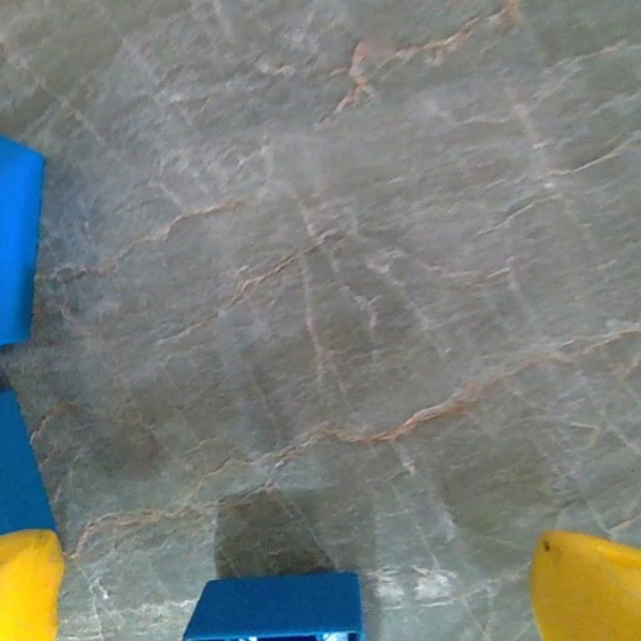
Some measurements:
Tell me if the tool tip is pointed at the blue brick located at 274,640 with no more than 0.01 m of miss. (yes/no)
No

